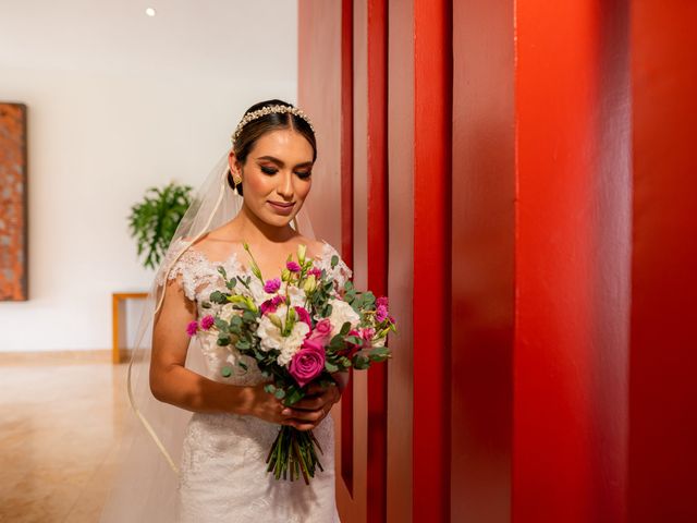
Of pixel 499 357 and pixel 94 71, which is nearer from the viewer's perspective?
pixel 499 357

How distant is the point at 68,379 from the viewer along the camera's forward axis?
17.2ft

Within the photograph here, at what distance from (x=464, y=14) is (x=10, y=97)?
649 centimetres

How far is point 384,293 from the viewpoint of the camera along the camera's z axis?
1644 mm

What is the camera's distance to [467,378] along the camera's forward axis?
106 cm

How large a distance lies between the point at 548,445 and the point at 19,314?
21.7 ft

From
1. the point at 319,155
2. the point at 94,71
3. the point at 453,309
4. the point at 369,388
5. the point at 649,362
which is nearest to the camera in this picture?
the point at 649,362

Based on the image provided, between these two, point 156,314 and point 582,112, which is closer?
point 582,112

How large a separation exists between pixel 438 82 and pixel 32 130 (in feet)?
20.4

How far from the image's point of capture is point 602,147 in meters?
0.93

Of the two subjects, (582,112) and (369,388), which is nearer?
(582,112)

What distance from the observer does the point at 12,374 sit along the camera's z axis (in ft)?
17.6

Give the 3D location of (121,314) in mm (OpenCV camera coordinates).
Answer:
(-2878, 670, 6031)

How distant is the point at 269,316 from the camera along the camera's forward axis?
3.10ft

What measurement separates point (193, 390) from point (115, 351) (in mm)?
5417

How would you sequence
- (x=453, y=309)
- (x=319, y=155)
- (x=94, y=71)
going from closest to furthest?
(x=453, y=309), (x=319, y=155), (x=94, y=71)

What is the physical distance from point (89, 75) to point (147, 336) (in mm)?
5516

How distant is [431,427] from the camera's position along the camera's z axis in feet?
4.16

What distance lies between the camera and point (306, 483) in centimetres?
121

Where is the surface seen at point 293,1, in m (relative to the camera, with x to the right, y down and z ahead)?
(-0.48, -2.28, 4.17)

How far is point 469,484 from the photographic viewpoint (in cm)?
105

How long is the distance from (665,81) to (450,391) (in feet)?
2.76

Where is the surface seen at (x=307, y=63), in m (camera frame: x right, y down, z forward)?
(-0.25, -1.22, 2.93)
